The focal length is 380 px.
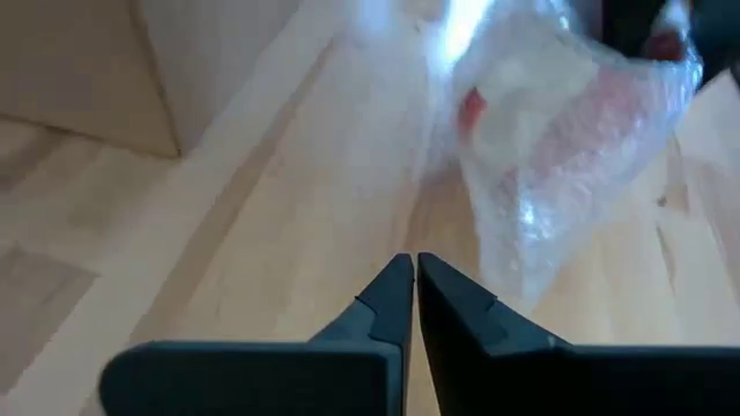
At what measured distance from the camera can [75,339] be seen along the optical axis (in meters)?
0.16

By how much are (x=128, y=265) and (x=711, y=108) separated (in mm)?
526

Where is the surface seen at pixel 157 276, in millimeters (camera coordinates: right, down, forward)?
(-104, 31, 179)

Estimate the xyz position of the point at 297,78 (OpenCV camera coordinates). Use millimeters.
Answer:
(-58, -103, 288)

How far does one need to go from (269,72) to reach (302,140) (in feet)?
0.25

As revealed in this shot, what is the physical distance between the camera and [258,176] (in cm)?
22.5

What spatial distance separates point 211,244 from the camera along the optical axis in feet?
0.64

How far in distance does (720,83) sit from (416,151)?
40.9cm

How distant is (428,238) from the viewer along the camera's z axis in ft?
0.72

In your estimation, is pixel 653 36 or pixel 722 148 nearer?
pixel 653 36

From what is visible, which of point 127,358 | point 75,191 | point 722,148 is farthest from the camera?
point 722,148

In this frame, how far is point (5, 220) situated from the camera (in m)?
0.18

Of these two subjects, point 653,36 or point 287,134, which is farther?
point 287,134

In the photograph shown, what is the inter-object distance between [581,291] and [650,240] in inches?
3.20

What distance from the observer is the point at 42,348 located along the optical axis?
0.15 meters

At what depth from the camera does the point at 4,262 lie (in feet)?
0.56

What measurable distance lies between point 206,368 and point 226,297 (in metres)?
0.15

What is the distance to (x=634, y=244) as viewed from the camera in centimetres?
24.8

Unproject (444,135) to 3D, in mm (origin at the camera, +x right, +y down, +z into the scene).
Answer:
(53, -57, 278)

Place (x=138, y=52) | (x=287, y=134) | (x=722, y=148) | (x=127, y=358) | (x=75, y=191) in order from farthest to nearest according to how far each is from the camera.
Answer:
(x=722, y=148) > (x=287, y=134) > (x=75, y=191) > (x=138, y=52) > (x=127, y=358)

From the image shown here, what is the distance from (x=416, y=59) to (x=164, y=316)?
28.1 cm

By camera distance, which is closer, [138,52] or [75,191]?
[138,52]

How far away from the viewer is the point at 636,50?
17.9 centimetres
